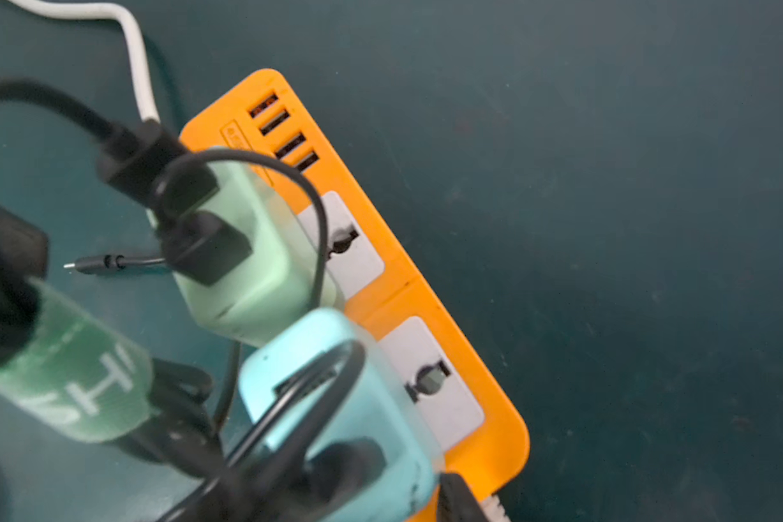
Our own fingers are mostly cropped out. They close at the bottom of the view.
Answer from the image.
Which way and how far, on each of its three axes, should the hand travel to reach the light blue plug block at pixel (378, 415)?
Right by 0.003 m, up by 0.021 m, forward by 0.003 m.

